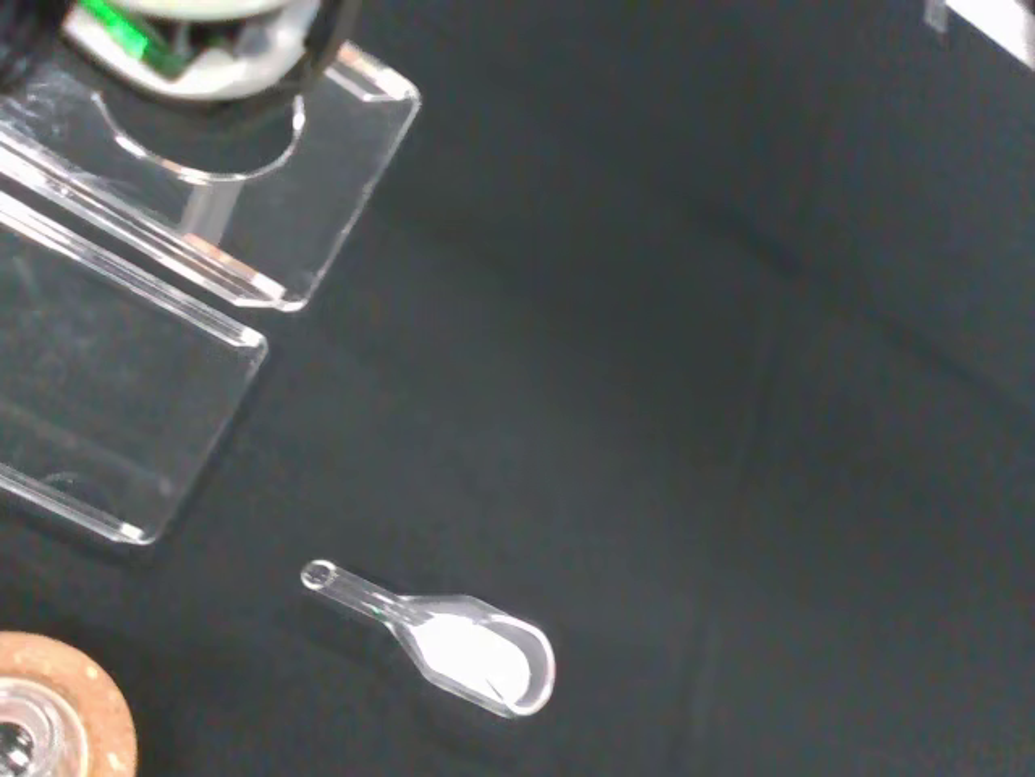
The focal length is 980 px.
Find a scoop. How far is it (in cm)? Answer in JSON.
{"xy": [445, 643], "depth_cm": 38.4}
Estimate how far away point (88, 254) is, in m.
0.381
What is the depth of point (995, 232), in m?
0.675
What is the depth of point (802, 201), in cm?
59.4
